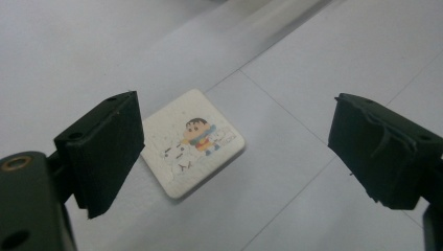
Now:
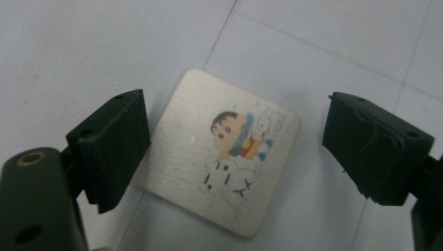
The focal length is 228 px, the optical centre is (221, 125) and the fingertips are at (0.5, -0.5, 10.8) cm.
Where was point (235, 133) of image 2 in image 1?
[199, 132]
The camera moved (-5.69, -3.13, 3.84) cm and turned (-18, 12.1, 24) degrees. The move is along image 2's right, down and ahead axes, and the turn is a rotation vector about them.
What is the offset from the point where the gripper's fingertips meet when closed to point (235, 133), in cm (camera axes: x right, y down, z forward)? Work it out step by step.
Match in image 1: (199, 132)
Lens distortion: small
With the camera's turn undone = (199, 132) rotated by (18, -12.1, -24) degrees = (138, 79)
Parallax in x = 138 - 235 = -97 px
Pixels from centre = 138 - 221 = -83 px
Depth = (focal length × move right - pixels from centre × move ahead) / parallax = (228 × (-5.69) - (-83) × 3.84) / (-97) = (-1297.32 - (-318.72)) / (-97) = -978.6 / (-97) = 10.1 cm
Right of the camera = (x - centre x) × depth / focal length = (235 - 221) × 10.1 / 228 = 0.6 cm
Down from the camera = (y - centre y) × depth / focal length = (133 - 125) × 10.1 / 228 = 0.4 cm
Offset = (right, down, depth) - fingertips = (0.6, 0.4, 10.1) - (0.5, -0.5, 10.8) = (0.1, 0.9, -0.7) cm
Would closing now pinch that exact spot? yes
